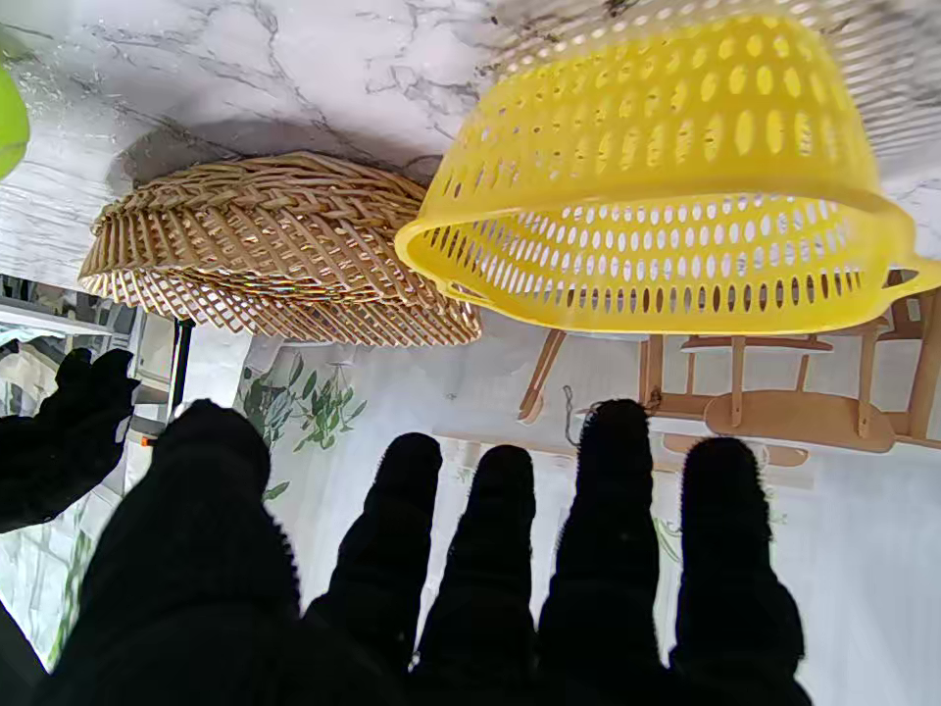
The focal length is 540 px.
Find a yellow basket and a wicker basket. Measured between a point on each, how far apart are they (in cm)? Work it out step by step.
Yellow basket: at (613, 238), depth: about 28.2 cm
Wicker basket: at (242, 246), depth: about 26.2 cm
Gap in the image plane: about 18.7 cm
Depth gap = 28.2 - 26.2 = 2.0 cm
Total distance = sqrt(gap in the image plane^2 + depth gap^2) = sqrt(18.7^2 + 2.0^2) = 18.8 cm
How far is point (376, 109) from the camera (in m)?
0.23
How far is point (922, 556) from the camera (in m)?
0.51
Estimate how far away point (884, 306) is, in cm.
19.4
